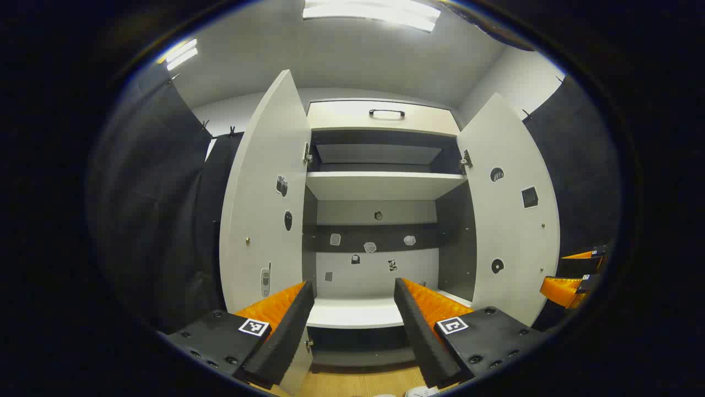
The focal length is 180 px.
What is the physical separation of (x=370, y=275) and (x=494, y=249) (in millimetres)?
431

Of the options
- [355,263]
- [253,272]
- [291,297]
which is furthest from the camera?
[355,263]

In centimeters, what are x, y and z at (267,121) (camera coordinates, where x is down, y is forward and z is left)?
(-13.9, 22.0, 12.9)

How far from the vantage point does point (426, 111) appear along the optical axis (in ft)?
1.840

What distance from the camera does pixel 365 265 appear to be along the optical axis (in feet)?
1.936

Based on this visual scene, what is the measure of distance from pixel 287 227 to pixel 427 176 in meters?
0.387

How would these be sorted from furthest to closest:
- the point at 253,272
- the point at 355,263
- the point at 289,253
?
1. the point at 355,263
2. the point at 289,253
3. the point at 253,272

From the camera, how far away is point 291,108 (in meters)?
0.306

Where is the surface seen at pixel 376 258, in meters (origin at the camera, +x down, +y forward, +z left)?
(0.231, 0.595, -0.085)

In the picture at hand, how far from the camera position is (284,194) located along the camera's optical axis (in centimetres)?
30.9

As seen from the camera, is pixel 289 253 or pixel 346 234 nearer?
pixel 289 253

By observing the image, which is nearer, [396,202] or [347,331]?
[347,331]

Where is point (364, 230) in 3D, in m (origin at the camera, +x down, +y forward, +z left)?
(0.115, 0.612, -0.043)

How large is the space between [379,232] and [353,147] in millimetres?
360

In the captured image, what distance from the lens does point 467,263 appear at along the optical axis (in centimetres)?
41.1

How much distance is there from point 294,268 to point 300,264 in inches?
1.62

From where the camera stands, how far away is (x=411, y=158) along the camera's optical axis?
0.679 metres

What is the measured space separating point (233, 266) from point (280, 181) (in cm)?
18.6

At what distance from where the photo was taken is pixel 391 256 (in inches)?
23.49

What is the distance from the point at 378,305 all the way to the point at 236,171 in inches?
22.26

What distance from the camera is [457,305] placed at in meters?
0.083

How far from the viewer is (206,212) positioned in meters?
0.684

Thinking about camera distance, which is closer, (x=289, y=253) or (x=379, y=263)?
(x=289, y=253)
